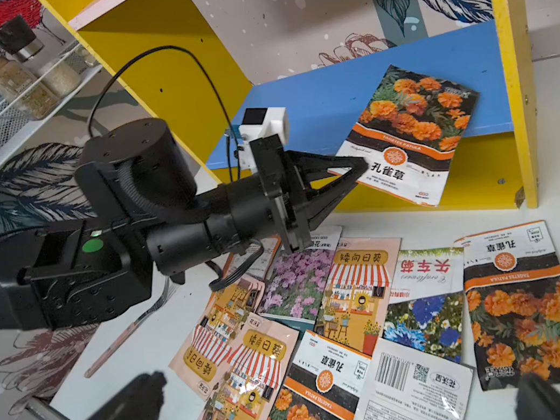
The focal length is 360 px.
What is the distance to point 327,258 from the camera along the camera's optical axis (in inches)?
22.11

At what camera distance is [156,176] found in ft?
0.936

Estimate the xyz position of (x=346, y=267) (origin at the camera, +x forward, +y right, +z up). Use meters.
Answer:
(0.539, 0.103, -0.079)

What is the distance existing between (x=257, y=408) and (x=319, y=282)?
0.565 ft

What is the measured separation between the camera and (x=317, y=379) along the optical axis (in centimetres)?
47.1

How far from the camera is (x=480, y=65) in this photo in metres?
0.407

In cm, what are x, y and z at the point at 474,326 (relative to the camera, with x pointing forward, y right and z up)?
(39.0, 22.0, -12.2)

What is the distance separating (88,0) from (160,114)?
16.4 cm

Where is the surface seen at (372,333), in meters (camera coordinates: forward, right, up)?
(0.459, 0.120, -0.145)

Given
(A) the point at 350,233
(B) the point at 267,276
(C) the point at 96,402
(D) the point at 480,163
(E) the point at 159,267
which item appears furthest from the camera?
(C) the point at 96,402

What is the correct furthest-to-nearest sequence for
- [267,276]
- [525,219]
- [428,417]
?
[267,276]
[525,219]
[428,417]

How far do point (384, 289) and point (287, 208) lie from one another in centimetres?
23.4

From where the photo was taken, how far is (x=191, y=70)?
2.094 feet

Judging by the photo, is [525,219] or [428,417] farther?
[525,219]

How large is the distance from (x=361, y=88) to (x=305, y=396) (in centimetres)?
39.9

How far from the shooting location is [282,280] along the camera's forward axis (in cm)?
59.3

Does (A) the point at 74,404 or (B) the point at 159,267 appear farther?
(A) the point at 74,404

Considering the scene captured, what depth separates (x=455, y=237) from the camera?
465 mm

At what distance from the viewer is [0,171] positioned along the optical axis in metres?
0.763

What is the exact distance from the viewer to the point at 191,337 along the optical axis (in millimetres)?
643

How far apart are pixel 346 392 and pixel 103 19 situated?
56.2 cm

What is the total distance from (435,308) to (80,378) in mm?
664

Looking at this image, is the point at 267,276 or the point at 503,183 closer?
the point at 503,183
